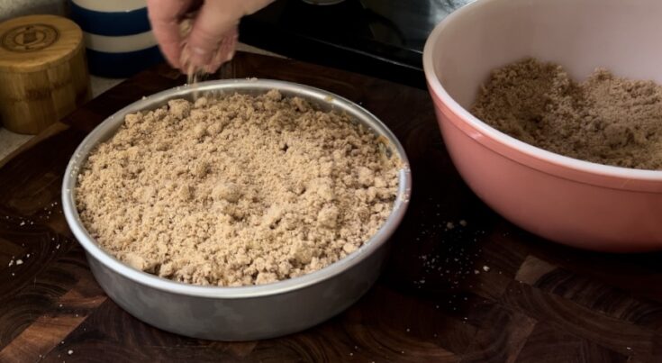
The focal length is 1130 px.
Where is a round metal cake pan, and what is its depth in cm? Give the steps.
Pixel: (238, 301)
Endpoints: (89, 260), (397, 225)
Size in pixels = √((397 - 89)² + (260 - 225)²) = 310 px
True size ≈ 21.5 cm
Distance = focal length · true size / size in pixels = 1130 · 21.5 / 310 = 78.4 cm
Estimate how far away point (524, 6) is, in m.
0.946
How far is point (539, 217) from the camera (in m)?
0.833
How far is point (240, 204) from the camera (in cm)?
82.6
